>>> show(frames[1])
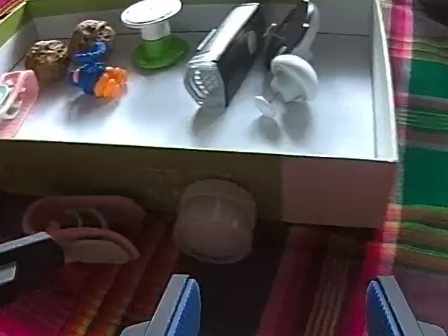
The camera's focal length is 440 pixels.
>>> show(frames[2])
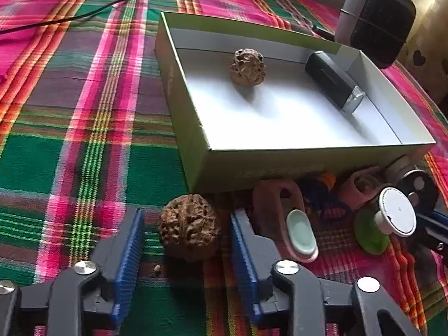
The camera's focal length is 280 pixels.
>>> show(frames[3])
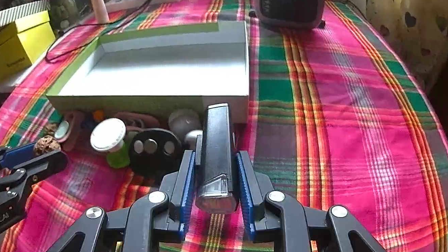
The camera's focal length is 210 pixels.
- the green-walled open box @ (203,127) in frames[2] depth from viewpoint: 12.2 cm.
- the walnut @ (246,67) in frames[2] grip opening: 2.9 cm.
